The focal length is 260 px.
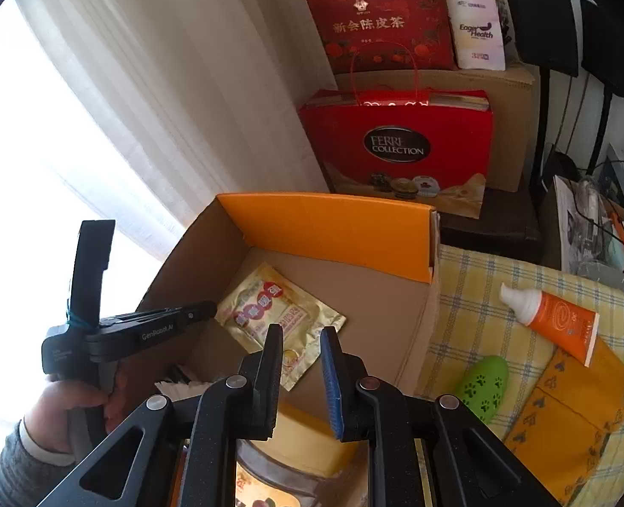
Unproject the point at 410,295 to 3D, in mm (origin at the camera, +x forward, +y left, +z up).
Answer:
(229, -91, -38)

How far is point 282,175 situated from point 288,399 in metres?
0.31

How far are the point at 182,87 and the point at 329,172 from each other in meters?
0.35

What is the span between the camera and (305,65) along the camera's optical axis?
0.40 meters

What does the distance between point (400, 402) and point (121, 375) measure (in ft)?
0.66

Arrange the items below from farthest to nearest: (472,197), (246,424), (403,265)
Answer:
(472,197), (403,265), (246,424)

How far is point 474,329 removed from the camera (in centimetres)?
19.4

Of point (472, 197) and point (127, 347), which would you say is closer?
point (127, 347)

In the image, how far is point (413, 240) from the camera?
0.20 metres

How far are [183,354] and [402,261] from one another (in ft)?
0.87

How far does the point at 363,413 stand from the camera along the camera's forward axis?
68 mm

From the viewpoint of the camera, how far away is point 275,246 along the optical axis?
311mm

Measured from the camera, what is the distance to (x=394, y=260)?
0.752ft

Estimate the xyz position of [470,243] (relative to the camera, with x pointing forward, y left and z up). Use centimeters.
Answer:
(45.9, -32.0, 2.3)

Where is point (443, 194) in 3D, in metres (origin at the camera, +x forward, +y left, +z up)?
(0.442, -0.249, 0.111)

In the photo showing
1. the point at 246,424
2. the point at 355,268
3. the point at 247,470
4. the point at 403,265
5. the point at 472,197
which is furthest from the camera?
the point at 472,197

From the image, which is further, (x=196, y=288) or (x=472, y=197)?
(x=472, y=197)

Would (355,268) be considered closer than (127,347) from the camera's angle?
No

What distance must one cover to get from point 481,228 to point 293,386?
1.451 feet

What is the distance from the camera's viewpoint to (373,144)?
0.42 m

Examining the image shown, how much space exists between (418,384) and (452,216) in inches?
15.13

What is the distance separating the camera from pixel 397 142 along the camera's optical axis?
1.295 feet

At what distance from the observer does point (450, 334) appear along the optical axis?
201 mm
